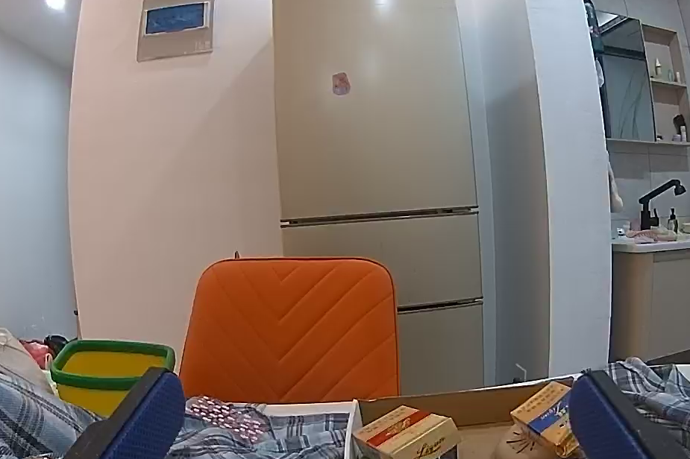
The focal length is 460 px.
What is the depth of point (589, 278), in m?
1.320
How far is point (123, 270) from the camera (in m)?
1.569
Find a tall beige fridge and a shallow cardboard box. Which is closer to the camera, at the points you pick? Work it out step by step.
Tall beige fridge: at (373, 119), depth ≈ 115.5 cm
Shallow cardboard box: at (480, 416), depth ≈ 44.4 cm
Compare the depths: 44.4 < 115.5
Closer: shallow cardboard box
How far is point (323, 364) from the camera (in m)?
0.617
